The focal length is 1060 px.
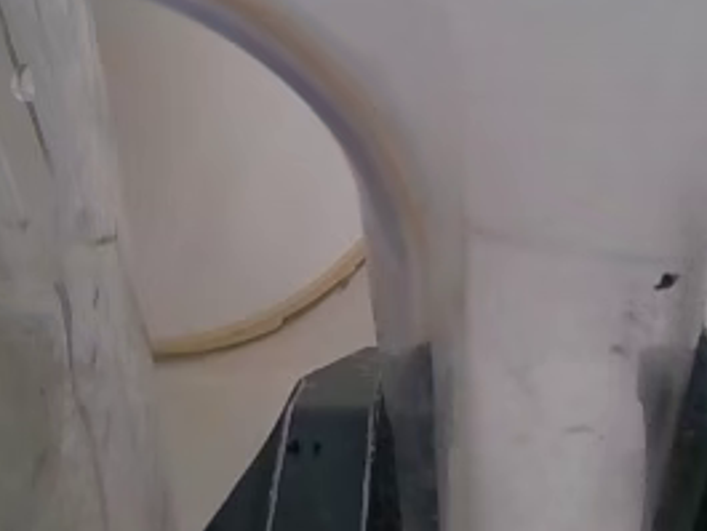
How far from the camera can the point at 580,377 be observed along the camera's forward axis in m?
0.074

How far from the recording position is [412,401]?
80 mm

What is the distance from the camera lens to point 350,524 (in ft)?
0.225

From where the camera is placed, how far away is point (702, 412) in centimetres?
7.8

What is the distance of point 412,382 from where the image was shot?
8.0 cm

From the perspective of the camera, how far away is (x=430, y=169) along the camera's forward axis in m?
0.073

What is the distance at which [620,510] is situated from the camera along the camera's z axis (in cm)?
8.0

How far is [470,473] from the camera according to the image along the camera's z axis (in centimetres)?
7.9
